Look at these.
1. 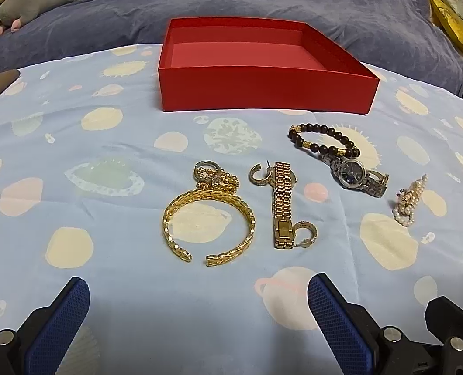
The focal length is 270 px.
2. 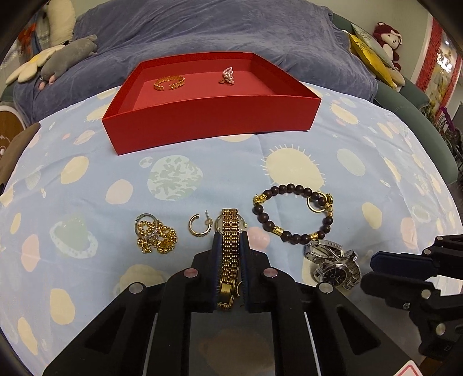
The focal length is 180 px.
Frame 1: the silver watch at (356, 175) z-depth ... 0.207 m.
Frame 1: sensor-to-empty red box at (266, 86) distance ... 0.255 m.
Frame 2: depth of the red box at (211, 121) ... 0.169 m.
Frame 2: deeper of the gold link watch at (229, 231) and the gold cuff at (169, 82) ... The gold cuff.
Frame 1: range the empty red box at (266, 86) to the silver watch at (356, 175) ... 0.122 m.
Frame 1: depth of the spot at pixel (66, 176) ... 0.194 m.
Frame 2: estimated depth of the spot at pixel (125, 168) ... 0.156 m.
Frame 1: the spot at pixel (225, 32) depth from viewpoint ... 0.413 m.
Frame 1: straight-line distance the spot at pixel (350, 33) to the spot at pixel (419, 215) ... 0.834 m.
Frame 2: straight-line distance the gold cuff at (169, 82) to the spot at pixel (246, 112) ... 0.216 m.
